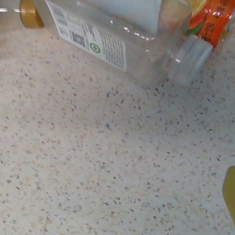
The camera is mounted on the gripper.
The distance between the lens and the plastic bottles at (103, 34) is 216 millimeters.
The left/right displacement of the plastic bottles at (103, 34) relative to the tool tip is 8 millimeters to the right.
